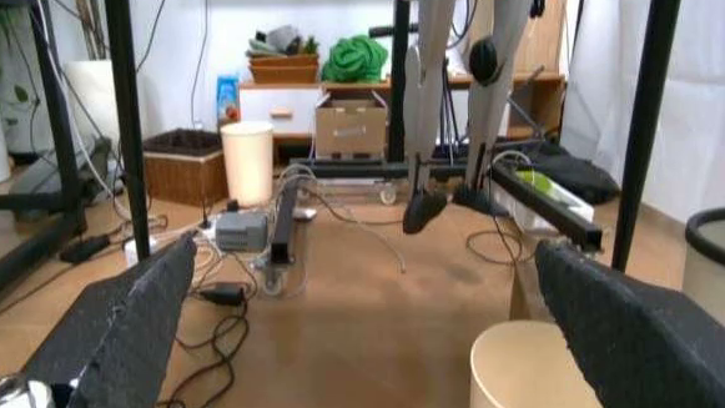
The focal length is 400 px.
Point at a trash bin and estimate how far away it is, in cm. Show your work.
Pixel: (246, 140)
Endpoints: (225, 166), (272, 160)
Span in pixels = √((272 - 225)² + (166 - 160)²) = 47 px
True span ≈ 21.9 cm
Depth = focal length · true span / span in pixels = 400 · 21.9 / 47 = 186.4 cm
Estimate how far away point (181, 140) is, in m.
2.202
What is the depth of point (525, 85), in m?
2.280
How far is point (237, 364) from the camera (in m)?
1.021
